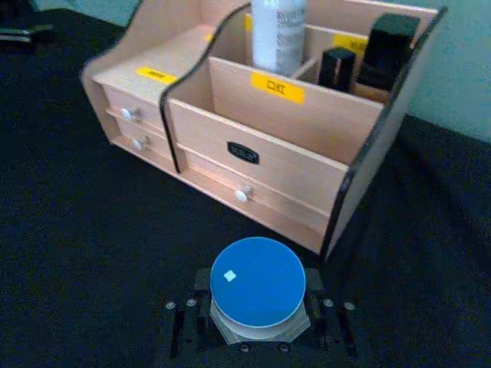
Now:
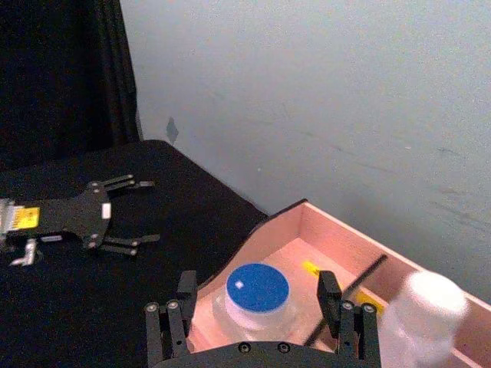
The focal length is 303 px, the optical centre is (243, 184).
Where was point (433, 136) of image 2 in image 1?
out of view
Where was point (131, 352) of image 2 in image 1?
[61, 150]
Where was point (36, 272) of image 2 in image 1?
out of view
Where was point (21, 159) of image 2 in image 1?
out of view
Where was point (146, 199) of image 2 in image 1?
[53, 55]
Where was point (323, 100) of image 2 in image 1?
out of view
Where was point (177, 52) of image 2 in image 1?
out of view
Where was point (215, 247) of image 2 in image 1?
hidden
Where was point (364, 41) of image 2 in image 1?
out of view
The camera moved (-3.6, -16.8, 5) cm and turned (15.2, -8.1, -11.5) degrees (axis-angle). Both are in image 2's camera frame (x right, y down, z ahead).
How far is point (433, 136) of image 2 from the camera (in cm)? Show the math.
In image 1: out of view, so can't triangulate
Depth ≈ 30.7 cm
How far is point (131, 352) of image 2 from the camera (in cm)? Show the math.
In image 1: (61, 150)
Lens distortion: small
Corrected for the turn = (61, 150) rotated by (-15.2, 8.1, 11.5) degrees = (118, 201)
Disparity in y = 201 − 352 = -151 px
Pixels from centre = 201 − 184 = 17 px
Depth = (focal length × move down − pixels from centre × move ahead) ÷ disparity = (303 × (-16.8) − 17 × 5) ÷ (-151) = (-5090.4 − 85) ÷ (-151) = -5175.4 ÷ (-151) = 34.3 cm
